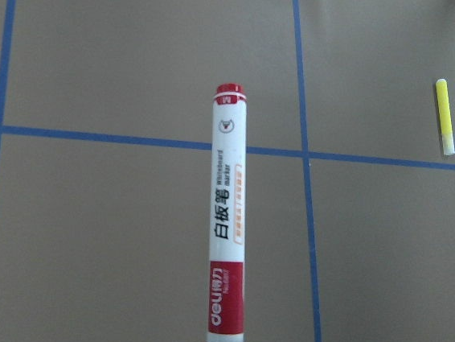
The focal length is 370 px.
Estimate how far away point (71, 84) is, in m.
0.472
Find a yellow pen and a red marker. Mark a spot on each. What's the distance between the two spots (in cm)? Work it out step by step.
Yellow pen: pixel (441, 86), depth ≈ 67.6 cm
Red marker: pixel (225, 337), depth ≈ 15.2 cm
Offset across the image ≈ 48.4 cm
Depth offset = 67.6 - 15.2 = 52.4 cm
Straight-line distance = √(offset across the image² + depth offset²) = √(48.4² + 52.4²) = 71.3 cm
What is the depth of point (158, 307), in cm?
45.0
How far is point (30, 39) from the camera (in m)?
0.466
